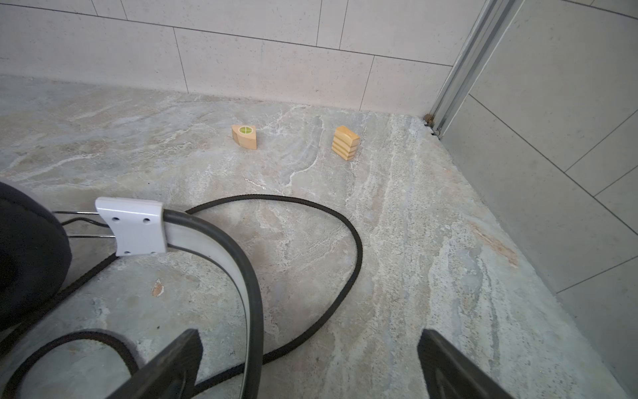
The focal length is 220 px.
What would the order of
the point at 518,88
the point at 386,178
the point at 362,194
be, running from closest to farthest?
1. the point at 362,194
2. the point at 386,178
3. the point at 518,88

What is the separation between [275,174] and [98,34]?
34.1 centimetres

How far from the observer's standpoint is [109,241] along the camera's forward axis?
18.3cm

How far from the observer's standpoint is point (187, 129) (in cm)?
29.2

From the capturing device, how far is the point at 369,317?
0.171m

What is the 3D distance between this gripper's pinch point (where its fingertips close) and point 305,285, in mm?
86

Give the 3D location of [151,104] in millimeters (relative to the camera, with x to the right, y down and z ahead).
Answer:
(-221, -147, 319)

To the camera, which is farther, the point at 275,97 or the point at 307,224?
the point at 275,97

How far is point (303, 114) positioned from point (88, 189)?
277 millimetres

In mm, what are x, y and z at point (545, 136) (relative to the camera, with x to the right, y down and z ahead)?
(294, -91, 277)

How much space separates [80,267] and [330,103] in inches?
15.82

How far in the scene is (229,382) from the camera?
0.135 m

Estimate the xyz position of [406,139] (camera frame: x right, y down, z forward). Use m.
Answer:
(0.155, -0.110, 0.350)

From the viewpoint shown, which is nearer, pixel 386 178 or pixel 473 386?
pixel 473 386

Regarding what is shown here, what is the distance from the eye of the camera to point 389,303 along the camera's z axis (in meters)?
0.180

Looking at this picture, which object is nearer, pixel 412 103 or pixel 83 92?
pixel 83 92

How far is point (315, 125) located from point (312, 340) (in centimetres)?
27.8

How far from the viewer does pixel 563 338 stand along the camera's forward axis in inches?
7.14

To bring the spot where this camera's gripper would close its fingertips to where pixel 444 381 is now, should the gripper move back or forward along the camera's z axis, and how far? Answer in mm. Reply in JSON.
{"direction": "back", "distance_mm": 20}

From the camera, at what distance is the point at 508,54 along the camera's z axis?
1.059 feet

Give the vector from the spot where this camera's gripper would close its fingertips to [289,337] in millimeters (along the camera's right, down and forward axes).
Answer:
(-11, 29, 61)

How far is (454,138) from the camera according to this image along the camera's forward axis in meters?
0.410

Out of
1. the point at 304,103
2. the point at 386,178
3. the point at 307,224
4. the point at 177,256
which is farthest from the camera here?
the point at 304,103

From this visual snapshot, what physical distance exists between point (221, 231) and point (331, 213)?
0.110m

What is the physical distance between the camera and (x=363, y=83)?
1.309 feet

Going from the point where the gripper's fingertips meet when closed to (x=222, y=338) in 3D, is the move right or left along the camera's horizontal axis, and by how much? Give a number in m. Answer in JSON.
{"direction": "left", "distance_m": 0.055}

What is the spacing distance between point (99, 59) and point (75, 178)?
24.8 centimetres
